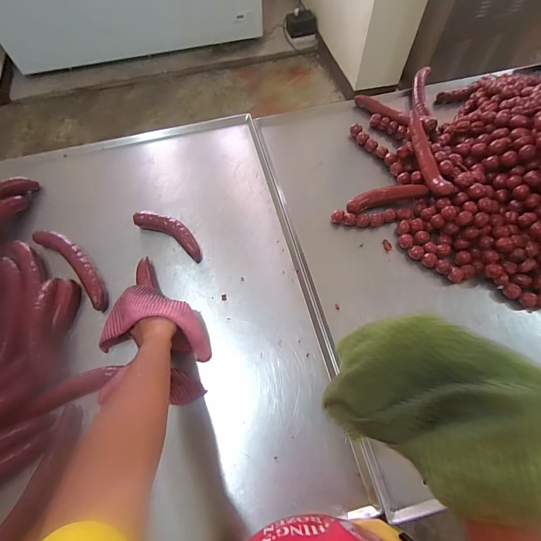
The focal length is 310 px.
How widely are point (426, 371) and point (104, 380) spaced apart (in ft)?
1.990

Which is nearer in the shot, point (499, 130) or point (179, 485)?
point (179, 485)

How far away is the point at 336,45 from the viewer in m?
2.348

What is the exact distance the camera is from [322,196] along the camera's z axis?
904 millimetres

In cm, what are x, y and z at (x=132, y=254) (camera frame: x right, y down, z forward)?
(-36.8, -4.2, 83.4)

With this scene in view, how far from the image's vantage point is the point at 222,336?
0.719m

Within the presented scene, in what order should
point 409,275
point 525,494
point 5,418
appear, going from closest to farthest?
point 525,494
point 5,418
point 409,275

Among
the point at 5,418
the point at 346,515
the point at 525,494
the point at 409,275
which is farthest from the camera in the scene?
the point at 409,275

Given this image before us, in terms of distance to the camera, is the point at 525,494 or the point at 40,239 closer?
the point at 525,494

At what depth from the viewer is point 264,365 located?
0.682 m

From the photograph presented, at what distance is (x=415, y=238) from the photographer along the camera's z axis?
2.634 ft

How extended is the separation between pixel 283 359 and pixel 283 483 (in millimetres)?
225

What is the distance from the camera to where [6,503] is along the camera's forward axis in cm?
56.3

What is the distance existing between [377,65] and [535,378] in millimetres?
2378

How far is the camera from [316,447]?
611 millimetres

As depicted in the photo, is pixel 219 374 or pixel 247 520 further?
pixel 219 374

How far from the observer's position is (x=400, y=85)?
7.269ft

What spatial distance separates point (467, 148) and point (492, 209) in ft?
0.675

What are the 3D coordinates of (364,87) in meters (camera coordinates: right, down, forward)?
(0.660, -1.281, 2.190)

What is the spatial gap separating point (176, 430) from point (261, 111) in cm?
221.5

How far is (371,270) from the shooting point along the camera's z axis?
0.782m

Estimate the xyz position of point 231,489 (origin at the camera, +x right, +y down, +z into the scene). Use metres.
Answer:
(-0.074, 0.411, 0.587)

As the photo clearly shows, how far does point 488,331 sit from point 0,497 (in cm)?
103.6
